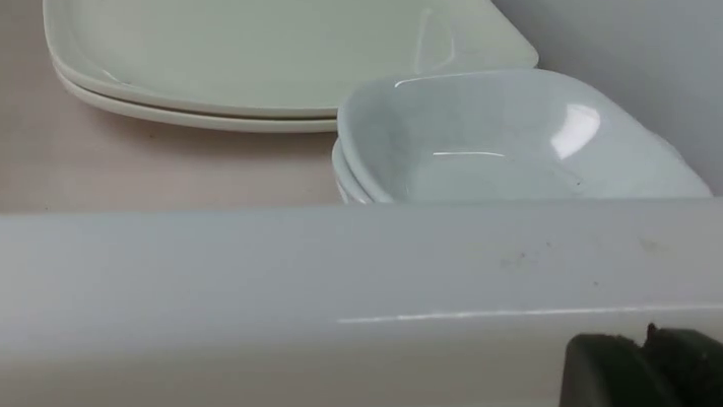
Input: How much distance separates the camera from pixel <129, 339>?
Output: 13.2 centimetres
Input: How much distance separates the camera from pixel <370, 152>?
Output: 35.0 centimetres
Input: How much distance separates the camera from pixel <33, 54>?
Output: 45.4 centimetres
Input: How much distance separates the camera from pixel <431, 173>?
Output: 37.5 centimetres
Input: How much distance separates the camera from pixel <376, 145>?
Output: 35.7 centimetres
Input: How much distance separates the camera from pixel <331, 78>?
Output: 45.4 centimetres
